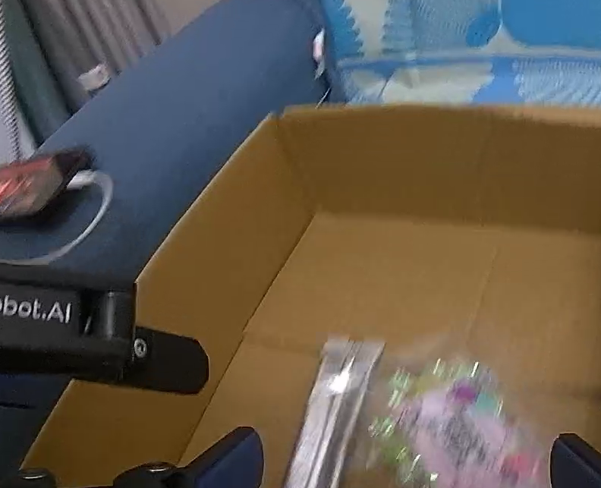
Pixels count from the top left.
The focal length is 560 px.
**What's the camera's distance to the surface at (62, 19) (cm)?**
79.3

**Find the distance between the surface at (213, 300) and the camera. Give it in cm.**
37.9

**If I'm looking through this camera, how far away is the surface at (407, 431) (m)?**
0.289

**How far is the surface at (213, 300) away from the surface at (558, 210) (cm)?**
24.3

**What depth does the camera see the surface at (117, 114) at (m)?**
0.499

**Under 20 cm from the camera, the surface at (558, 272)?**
Nope

